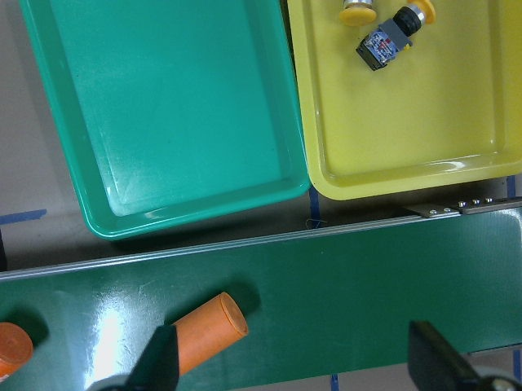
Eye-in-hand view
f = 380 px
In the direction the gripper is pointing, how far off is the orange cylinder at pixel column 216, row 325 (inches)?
7.3 in.
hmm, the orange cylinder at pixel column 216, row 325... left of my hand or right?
Left.
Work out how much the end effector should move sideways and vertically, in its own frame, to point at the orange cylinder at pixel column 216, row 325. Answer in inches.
Left 2.2 in; down 3.1 in.
